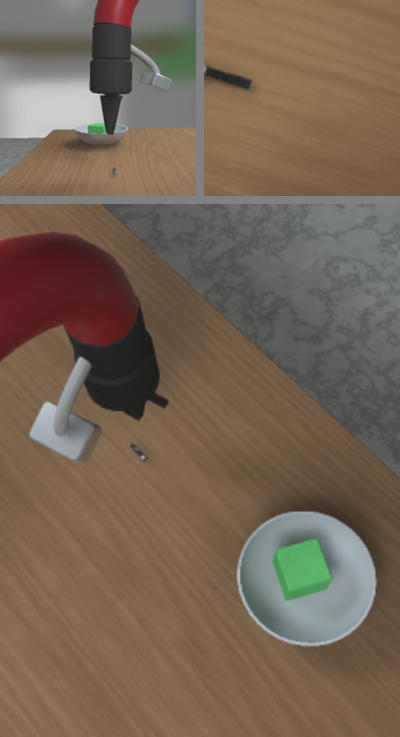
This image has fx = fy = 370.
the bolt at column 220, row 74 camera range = 165 mm.
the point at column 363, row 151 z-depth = 201 mm.
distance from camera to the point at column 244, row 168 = 199 mm.
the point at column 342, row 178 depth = 208 mm.
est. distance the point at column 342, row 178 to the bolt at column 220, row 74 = 89 mm.
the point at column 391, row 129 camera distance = 197 mm.
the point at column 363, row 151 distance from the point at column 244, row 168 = 62 mm.
